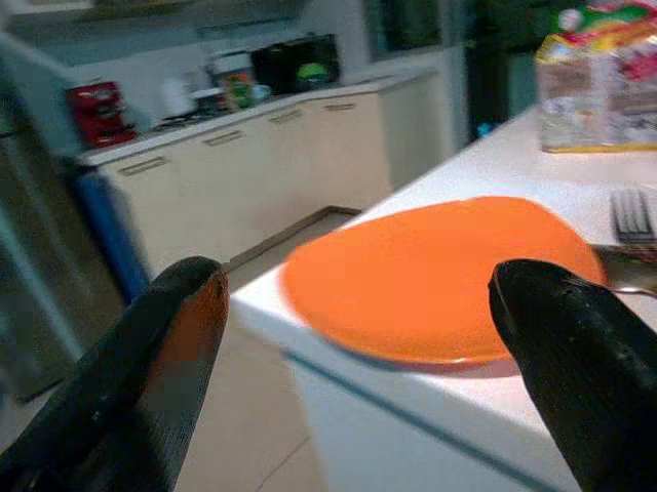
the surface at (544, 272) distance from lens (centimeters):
9
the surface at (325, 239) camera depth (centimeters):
40
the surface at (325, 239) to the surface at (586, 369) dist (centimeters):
34
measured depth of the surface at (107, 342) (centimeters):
6
